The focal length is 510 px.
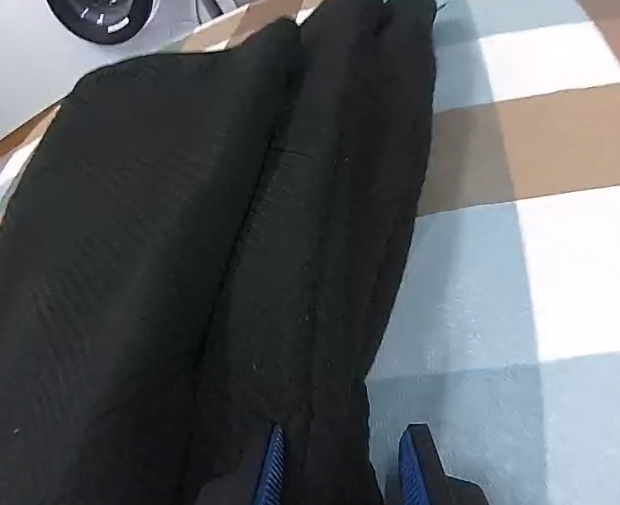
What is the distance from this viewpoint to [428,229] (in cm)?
18.0

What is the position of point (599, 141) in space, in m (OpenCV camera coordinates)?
(0.113, -0.047, 0.173)

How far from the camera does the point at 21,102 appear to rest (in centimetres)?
258.4

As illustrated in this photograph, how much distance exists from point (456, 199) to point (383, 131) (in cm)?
3.9

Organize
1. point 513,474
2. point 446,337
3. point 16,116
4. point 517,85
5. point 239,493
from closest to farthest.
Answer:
point 239,493 < point 513,474 < point 446,337 < point 517,85 < point 16,116

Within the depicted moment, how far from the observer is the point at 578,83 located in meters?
0.200

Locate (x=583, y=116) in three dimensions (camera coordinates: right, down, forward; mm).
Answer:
(114, -61, 185)

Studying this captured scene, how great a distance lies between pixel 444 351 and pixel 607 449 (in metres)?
0.058

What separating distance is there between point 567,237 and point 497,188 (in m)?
0.036

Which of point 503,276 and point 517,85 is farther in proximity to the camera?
point 517,85

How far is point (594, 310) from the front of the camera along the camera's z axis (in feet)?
0.435

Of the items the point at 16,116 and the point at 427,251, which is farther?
the point at 16,116

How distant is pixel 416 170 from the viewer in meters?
0.183

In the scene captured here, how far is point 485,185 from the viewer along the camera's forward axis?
0.598 feet

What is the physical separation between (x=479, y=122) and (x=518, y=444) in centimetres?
14.1

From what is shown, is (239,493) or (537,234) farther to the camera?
(537,234)

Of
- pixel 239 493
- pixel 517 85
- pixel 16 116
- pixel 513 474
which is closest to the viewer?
pixel 239 493

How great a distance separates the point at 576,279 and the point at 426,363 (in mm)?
55

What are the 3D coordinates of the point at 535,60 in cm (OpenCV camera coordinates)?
(11.1, -9.9, 22.2)

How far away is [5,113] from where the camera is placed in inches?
103.25

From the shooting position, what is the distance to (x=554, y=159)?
0.176 meters

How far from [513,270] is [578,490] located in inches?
2.91

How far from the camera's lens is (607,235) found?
14.6cm
